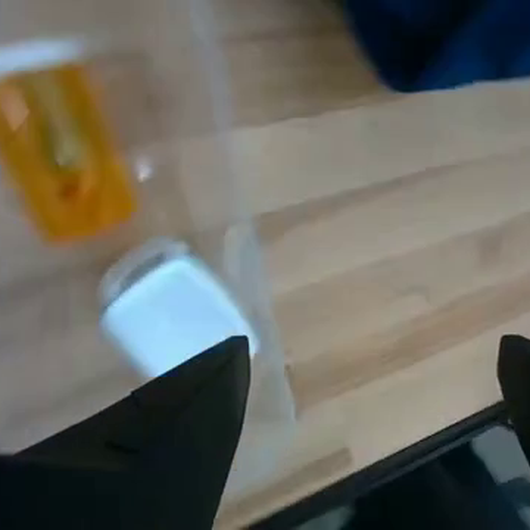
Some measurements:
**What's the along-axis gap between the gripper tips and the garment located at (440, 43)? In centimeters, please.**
11.5

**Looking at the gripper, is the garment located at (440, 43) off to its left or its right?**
right

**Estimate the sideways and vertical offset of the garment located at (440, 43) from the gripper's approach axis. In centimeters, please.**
3.2 to the right; 7.6 up

